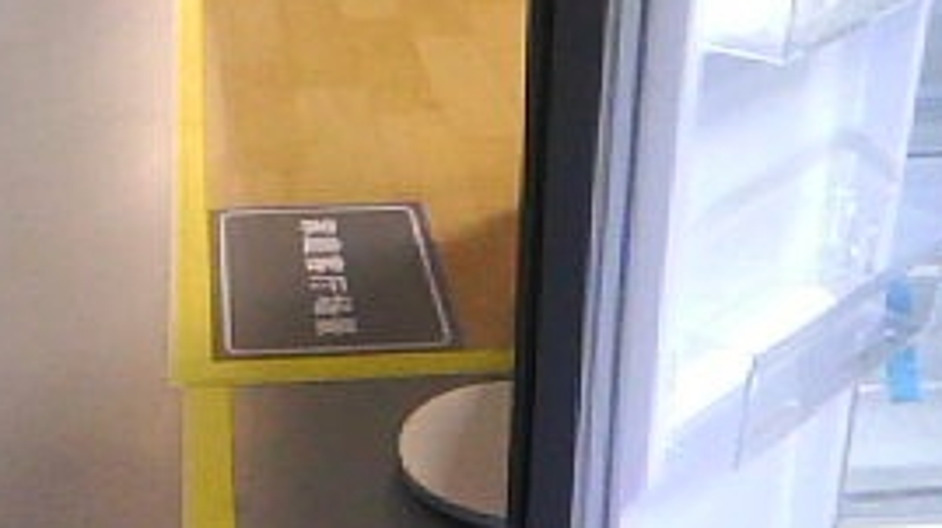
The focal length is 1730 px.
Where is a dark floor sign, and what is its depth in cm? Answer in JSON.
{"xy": [330, 274], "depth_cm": 226.0}
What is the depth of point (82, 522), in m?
1.756
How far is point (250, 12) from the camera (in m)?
3.289
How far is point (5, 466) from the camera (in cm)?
185.6
